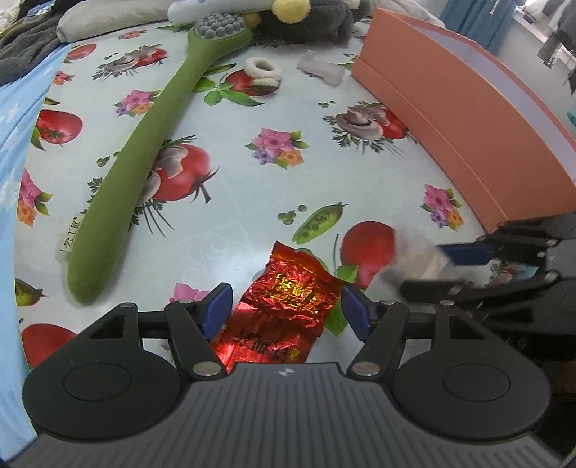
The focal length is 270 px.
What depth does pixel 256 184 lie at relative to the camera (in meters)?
0.225

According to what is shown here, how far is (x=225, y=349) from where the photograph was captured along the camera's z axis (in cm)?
13.7

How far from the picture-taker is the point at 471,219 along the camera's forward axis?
25.0 cm

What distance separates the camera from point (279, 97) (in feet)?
0.974

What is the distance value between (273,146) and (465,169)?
8.36 inches

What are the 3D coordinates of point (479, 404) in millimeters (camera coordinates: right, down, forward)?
(42, 39, 38)

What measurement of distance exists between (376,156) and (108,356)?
0.924 feet

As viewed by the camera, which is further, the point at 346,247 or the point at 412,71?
the point at 412,71

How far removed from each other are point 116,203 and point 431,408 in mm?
208

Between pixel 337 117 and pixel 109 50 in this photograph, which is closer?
pixel 337 117

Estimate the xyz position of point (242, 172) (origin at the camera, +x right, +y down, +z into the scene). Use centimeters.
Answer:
(-3.9, -4.8, 22.9)

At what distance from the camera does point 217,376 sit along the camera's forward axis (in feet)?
0.184

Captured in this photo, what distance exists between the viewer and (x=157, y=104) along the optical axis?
22.6cm

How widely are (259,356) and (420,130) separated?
11.93 inches

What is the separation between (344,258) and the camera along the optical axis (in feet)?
0.666

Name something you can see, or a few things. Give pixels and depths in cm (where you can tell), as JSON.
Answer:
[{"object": "plush toys", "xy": [306, 18], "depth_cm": 31.8}, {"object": "white hair tie", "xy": [262, 70]}, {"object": "clear clip", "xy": [320, 68]}, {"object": "red foil packet", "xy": [288, 298], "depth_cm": 15.0}, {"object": "fruit-print tablecloth", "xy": [251, 201], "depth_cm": 21.6}, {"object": "orange box", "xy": [449, 122], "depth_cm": 24.7}]

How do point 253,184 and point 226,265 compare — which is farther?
point 253,184

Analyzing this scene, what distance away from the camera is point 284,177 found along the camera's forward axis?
234mm
